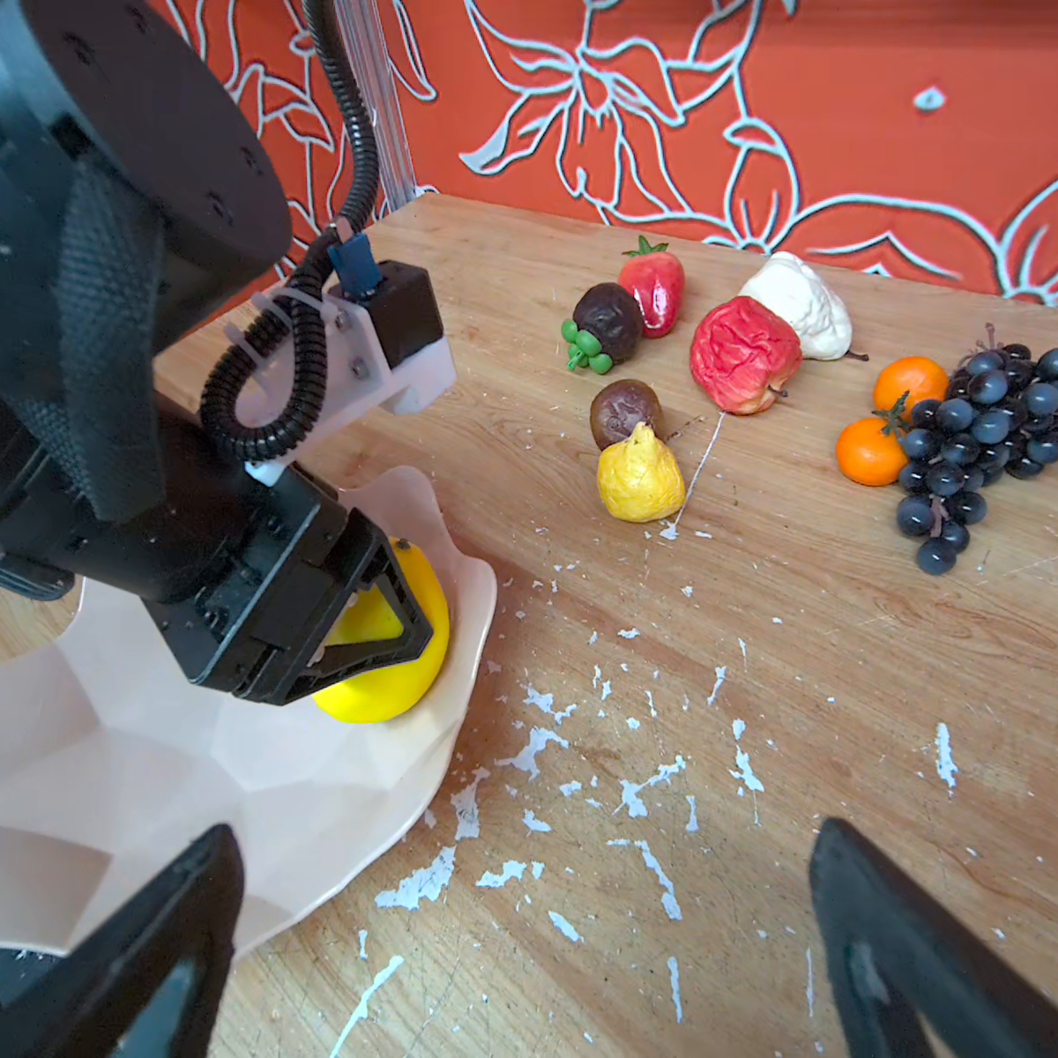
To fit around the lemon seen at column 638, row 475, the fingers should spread 5 cm.
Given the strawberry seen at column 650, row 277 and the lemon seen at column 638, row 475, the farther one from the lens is the strawberry.
